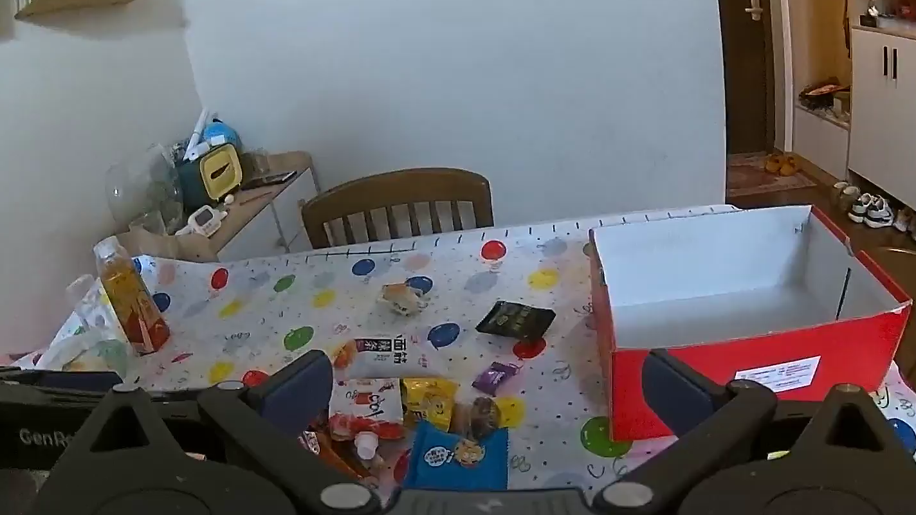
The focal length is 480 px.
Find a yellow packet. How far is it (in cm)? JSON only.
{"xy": [426, 395], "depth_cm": 43.5}
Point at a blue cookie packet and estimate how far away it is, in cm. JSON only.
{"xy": [444, 459], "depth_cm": 36.5}
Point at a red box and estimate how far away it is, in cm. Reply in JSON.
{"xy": [766, 297], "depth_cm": 52.6}
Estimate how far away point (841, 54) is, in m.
2.301
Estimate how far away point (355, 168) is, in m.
1.438
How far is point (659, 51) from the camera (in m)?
1.263
